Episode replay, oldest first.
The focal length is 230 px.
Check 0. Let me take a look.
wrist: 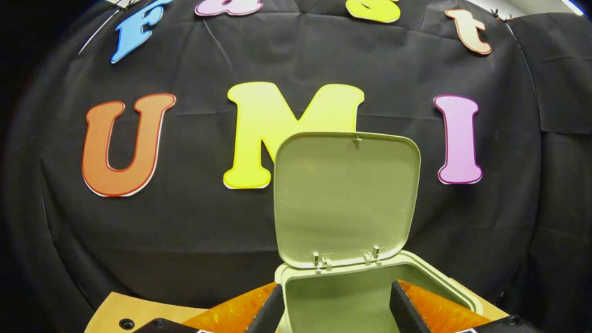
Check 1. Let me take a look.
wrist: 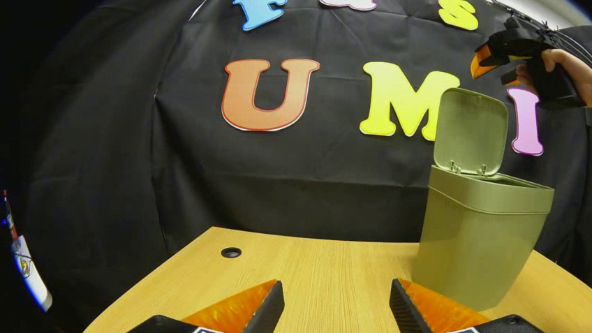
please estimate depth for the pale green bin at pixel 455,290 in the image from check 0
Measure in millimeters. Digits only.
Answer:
157
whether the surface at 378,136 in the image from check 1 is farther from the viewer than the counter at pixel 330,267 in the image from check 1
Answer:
Yes
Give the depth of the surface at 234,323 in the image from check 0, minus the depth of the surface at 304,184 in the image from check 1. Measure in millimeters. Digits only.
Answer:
-557
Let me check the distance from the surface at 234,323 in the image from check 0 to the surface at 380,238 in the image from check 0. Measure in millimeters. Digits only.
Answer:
236
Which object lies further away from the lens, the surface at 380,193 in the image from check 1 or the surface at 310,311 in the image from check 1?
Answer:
surface at 380,193 in the image from check 1
